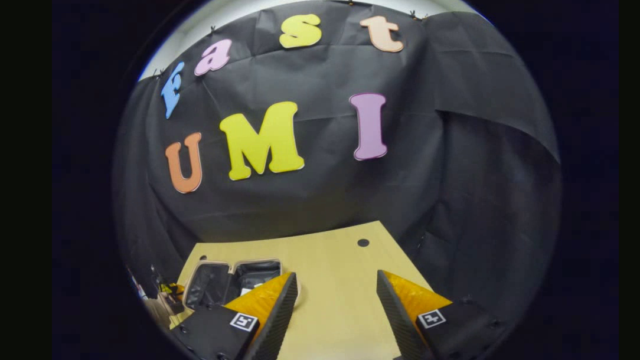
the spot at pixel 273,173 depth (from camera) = 0.788 meters
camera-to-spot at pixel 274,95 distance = 0.686 meters
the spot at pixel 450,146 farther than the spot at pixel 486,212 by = 0.173 meters
